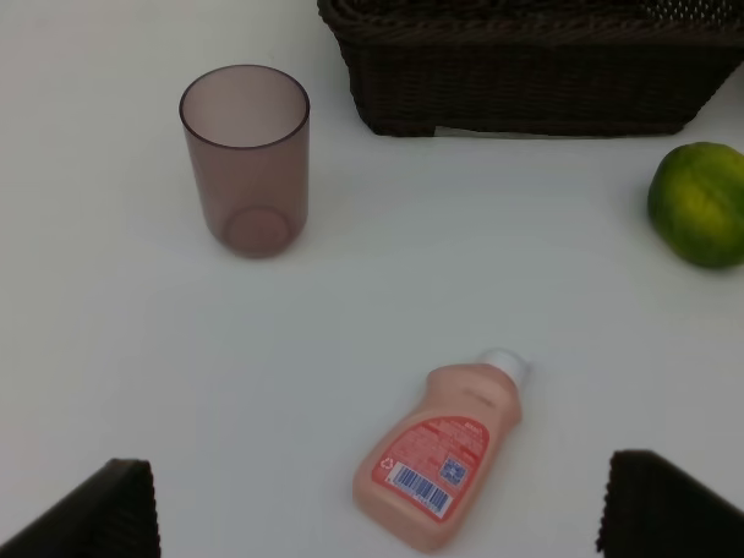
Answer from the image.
Input: Give the along-axis distance from the fingertip plane to the pink bottle. Roughly is fine. Write numbers in words.
Output: one hundred eighty-eight millimetres
Input: Along the direction of approach, how far does the green-yellow fruit lie ahead of the tips? Roughly is fine. Write numbers in words.
Output: three hundred thirty-six millimetres
Input: Determine, in the wrist camera frame, whether the TCP must shift up or down to point straight at the dark brown basket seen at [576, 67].
Output: up
